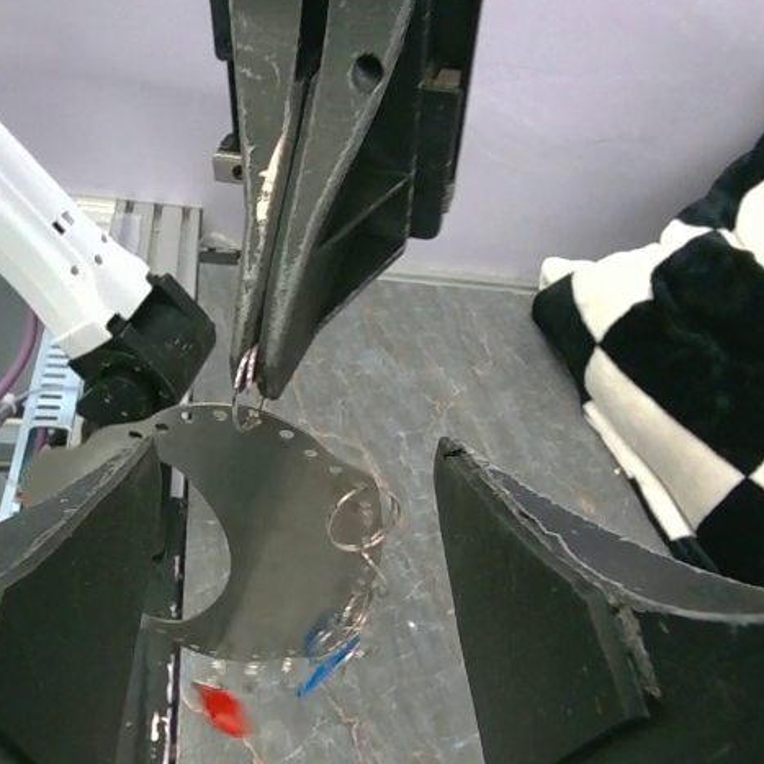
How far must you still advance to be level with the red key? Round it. The red key is 3 cm ahead.
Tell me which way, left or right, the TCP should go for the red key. From what I can see, left.
